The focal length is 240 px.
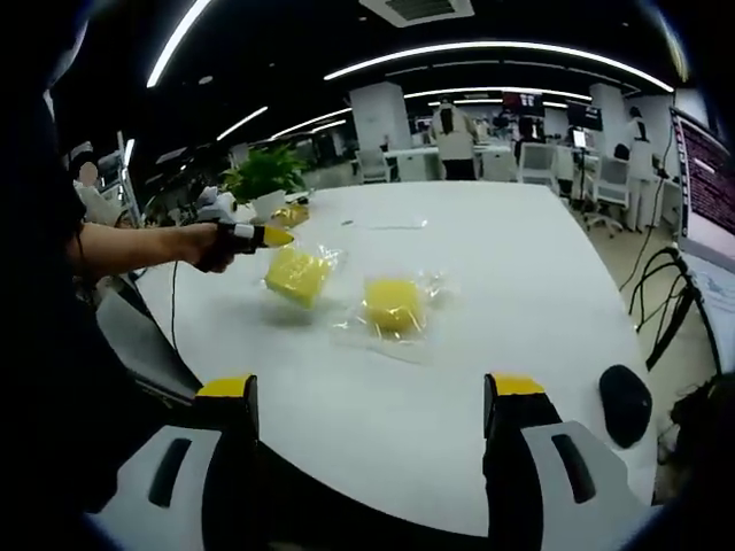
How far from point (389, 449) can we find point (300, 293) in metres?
0.26

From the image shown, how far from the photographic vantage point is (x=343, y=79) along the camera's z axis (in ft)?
12.93

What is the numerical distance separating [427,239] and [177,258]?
0.52m

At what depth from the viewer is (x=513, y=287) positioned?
1.127ft

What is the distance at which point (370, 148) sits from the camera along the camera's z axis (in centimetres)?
514.6

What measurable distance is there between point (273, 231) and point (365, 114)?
567.5 cm

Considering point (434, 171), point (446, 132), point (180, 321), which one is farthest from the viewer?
point (434, 171)

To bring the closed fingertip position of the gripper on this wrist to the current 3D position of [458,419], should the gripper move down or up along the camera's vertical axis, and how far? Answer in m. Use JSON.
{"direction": "down", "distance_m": 0.090}

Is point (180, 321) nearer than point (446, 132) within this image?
Yes

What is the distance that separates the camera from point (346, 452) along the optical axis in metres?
0.18

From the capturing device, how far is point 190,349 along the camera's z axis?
349 millimetres

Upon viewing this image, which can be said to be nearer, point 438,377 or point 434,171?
point 438,377

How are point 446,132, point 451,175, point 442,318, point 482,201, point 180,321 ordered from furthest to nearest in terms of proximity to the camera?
point 451,175 → point 446,132 → point 482,201 → point 180,321 → point 442,318

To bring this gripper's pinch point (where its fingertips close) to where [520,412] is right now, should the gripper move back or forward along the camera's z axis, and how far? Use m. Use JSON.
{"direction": "back", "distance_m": 0.062}

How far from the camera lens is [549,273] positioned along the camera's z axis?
347 mm

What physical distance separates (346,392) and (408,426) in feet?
0.27

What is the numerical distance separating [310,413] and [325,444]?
0.144 feet

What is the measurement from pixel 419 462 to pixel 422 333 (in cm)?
17.1

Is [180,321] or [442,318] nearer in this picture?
[442,318]

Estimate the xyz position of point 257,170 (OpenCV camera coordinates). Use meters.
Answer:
(-0.454, -0.409, 0.849)

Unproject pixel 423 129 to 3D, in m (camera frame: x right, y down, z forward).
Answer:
(1.302, -3.494, 5.134)

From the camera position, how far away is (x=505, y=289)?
1.123ft

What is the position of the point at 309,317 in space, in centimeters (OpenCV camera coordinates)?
(-9.8, 7.5, 38.2)

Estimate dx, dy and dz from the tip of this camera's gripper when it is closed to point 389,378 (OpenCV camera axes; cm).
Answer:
(1.1, 6.6, 13.0)

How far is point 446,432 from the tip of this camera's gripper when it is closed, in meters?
0.13

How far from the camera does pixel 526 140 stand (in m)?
1.95

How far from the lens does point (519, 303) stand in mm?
309
